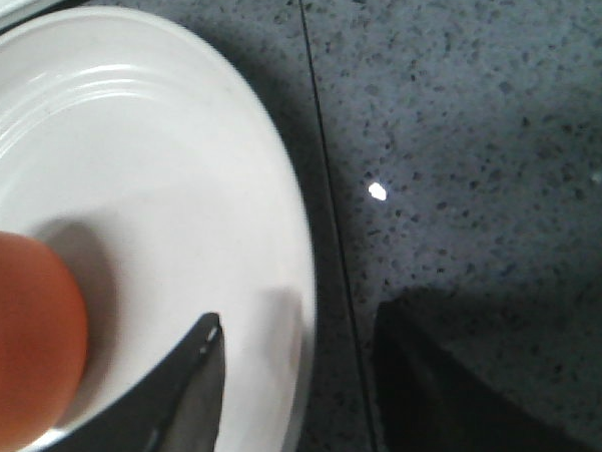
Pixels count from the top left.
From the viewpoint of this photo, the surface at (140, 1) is 19.3 centimetres away.
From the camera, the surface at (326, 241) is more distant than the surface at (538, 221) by 2.0 centimetres.
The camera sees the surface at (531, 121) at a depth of 12.8 centimetres.
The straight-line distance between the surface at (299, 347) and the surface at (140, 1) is 15.5 centimetres.
